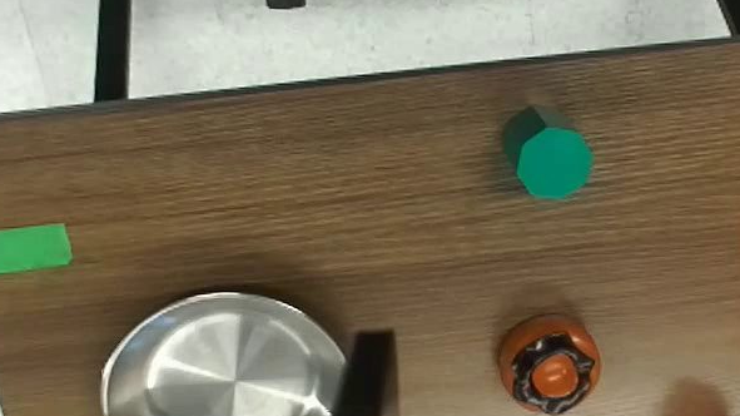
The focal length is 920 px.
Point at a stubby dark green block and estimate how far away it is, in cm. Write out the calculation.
Location: (542, 143)
Edges: (520, 113), (573, 192)
Size in pixels = √((573 − 520)² + (192 − 113)²) = 95 px
Physical size ≈ 5.1 cm
Depth = focal length × physical size ÷ size in pixels = 920 × 5.1 ÷ 95 = 49.4 cm
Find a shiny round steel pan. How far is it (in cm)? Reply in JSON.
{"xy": [226, 366], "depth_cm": 52.4}
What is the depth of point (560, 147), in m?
0.473
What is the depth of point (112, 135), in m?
0.466
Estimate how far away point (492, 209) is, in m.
0.520
